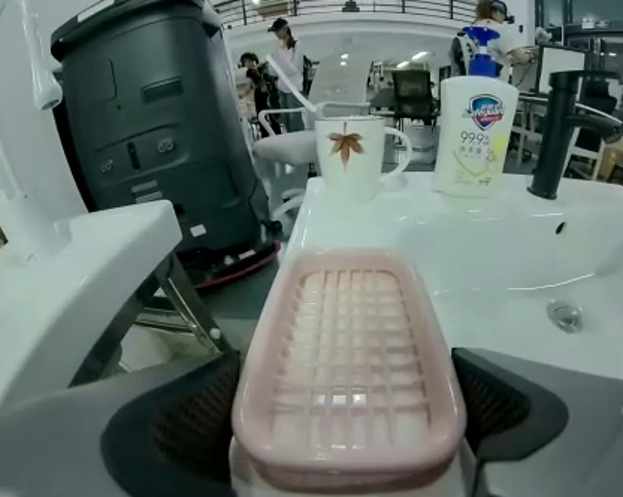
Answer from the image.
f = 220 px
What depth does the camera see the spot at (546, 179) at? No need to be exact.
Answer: Around 21 centimetres.
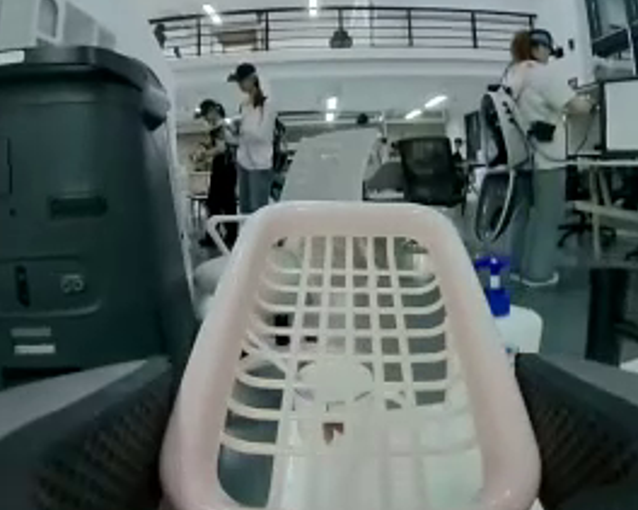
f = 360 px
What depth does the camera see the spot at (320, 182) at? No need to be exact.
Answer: Around 127 centimetres.
